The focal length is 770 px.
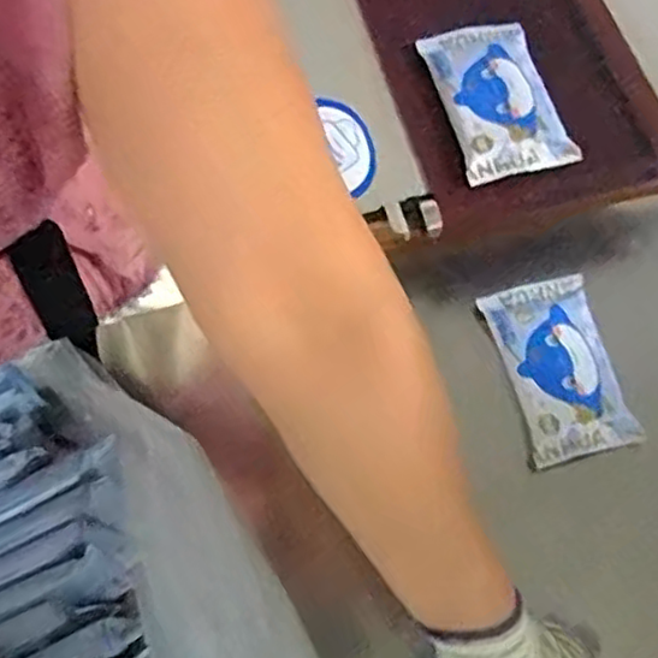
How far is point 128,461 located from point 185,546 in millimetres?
71

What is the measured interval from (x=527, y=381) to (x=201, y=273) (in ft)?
1.153

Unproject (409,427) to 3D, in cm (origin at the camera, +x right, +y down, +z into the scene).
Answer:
(3.5, 4.3, 33.3)

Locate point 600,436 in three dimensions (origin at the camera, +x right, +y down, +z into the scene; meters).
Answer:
(0.202, 0.079, 0.572)

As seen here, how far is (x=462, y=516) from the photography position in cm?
35.7

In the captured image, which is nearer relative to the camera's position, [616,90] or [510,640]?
[510,640]

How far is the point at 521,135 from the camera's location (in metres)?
0.573

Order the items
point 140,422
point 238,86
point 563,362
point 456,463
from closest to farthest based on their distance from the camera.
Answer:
point 238,86 < point 456,463 < point 140,422 < point 563,362

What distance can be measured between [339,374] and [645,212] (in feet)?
1.655

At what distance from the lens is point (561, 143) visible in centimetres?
57.2

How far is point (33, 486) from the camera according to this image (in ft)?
1.666

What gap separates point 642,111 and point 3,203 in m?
0.499

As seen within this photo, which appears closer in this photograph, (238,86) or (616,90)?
(238,86)

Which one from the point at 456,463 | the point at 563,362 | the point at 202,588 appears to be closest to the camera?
the point at 456,463

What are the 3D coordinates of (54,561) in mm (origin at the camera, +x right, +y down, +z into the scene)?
(-172, 145, 487)

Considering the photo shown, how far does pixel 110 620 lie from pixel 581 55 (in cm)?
55.2

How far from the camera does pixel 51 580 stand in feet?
1.581

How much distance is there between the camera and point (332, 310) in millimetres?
303

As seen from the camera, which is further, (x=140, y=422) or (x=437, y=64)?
(x=437, y=64)

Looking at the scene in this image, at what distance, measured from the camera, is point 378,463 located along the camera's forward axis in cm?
33.3

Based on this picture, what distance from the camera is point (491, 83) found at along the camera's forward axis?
0.593 m

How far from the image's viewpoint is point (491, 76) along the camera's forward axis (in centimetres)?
59.6

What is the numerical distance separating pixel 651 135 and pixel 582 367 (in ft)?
0.628
